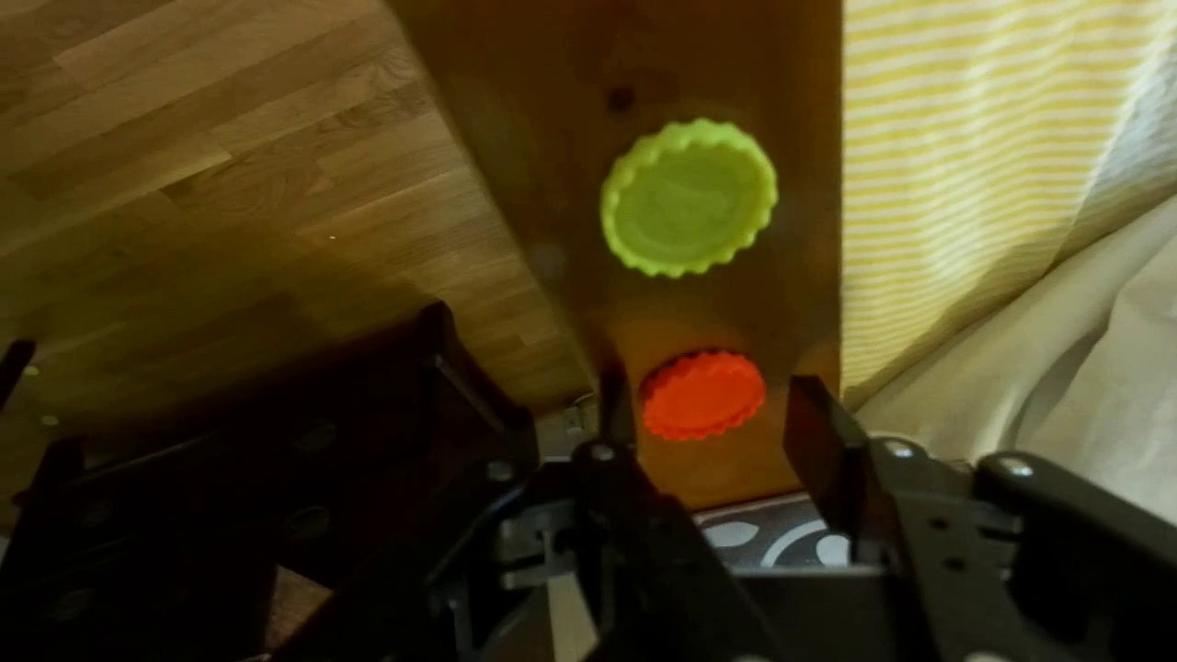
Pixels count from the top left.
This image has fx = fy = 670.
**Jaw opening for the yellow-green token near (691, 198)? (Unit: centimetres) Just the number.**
3.2

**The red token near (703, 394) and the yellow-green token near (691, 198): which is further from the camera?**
red token

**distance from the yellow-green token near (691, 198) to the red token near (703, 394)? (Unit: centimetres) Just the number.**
6.2

